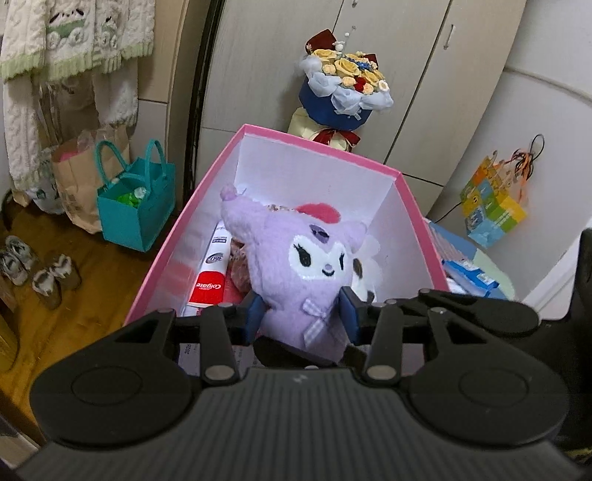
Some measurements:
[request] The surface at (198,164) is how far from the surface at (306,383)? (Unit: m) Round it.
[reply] ~1.03 meters
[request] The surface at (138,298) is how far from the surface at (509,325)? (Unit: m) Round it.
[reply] ~0.19 meters
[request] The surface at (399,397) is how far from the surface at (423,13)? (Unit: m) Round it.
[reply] ~1.03 meters
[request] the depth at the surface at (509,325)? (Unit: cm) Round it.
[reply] ~11 centimeters
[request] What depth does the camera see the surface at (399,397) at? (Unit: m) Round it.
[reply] ~0.05 meters
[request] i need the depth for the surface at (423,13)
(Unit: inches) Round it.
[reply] ~25 inches
